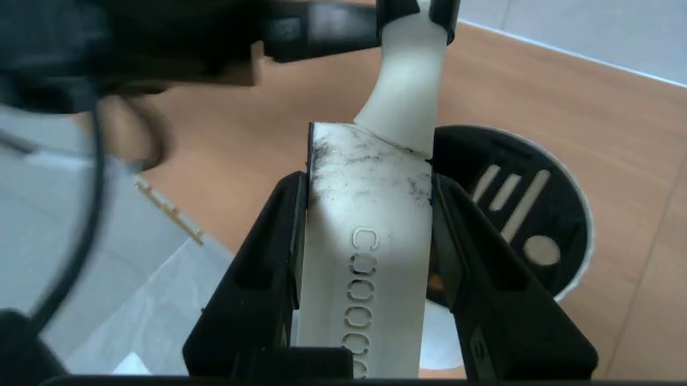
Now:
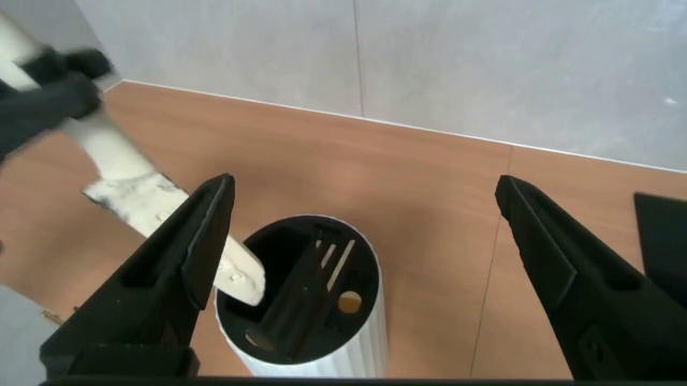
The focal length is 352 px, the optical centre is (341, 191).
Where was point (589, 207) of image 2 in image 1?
out of view
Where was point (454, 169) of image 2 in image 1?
[617, 113]
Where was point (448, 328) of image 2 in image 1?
[587, 300]
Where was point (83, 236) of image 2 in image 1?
[180, 117]
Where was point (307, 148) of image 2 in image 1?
hidden
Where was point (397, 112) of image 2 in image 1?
[554, 27]
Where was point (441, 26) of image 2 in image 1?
out of view
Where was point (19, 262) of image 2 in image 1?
[122, 132]
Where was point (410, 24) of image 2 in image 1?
out of view
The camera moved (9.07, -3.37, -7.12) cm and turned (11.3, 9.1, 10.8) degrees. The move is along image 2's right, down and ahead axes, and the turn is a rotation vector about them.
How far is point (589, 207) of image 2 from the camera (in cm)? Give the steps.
Match in image 1: out of view, so can't triangulate
Depth ≈ 58.1 cm
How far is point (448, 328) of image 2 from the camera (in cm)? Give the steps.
Match in image 1: (587, 300)
Lens distortion: small
With the camera's turn undone = (587, 300) rotated by (-11.3, -9.1, -10.8) degrees = (546, 323)
Disparity in x = 546 - 448 = 98 px
Pixels from centre = 546 - 341 = 205 px
Depth = (focal length * move right - pixels from centre * move ahead) / disparity = (352 * 9.07 - 205 * (-7.12)) / 98 = (3192.64 - (-1459.6)) / 98 = 4652.24 / 98 = 47.5 cm
